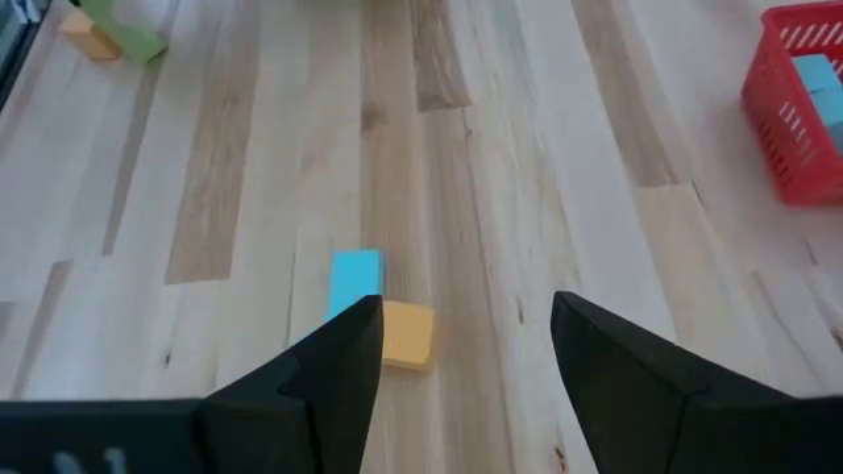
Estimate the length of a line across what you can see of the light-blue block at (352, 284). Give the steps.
True span ≈ 3.0 cm
Endpoints: (331, 284), (382, 284)
Apparent span = 382 - 331 = 51 px
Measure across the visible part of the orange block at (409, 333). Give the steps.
True span ≈ 3.2 cm
Endpoints: (409, 303), (409, 368)
Apparent span = 368 - 303 = 65 px
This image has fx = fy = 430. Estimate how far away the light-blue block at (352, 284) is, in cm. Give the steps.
Depth = focal length * true span / apparent span = 430 * 3.0 / 51 = 25.3 cm
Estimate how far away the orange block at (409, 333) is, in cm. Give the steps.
Depth = focal length * true span / apparent span = 430 * 3.2 / 65 = 21.2 cm
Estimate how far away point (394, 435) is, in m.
0.224
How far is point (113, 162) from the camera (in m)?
0.328
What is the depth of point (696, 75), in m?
0.298
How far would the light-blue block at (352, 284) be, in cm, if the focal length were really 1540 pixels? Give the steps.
Depth = focal length * true span / apparent span = 1540 * 3.0 / 51 = 90.6 cm
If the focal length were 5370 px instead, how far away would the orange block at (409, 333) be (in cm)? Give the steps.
Depth = focal length * true span / apparent span = 5370 * 3.2 / 65 = 264.4 cm
